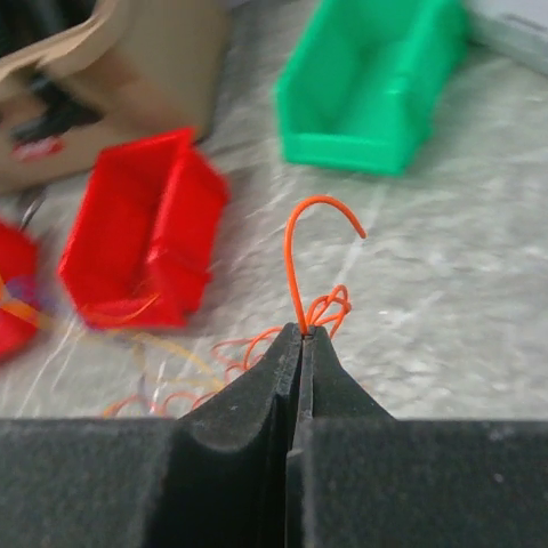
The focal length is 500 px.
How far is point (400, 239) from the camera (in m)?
0.407
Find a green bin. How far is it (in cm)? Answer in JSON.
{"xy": [379, 51], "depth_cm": 50.5}
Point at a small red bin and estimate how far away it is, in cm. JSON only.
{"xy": [134, 267], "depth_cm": 52.2}
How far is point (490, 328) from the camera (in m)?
0.347
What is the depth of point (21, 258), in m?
0.580
